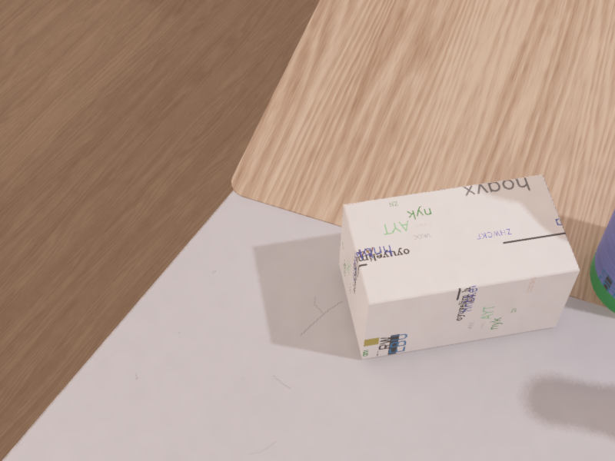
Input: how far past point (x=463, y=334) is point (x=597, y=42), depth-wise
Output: 0.16 m
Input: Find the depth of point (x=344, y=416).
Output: 0.67 m
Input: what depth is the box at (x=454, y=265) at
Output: 0.65 m
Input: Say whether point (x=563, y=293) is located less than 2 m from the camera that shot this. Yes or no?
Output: yes
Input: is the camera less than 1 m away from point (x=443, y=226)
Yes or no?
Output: yes
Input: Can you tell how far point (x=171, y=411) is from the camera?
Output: 0.67 m
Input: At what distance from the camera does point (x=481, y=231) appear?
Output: 0.66 m
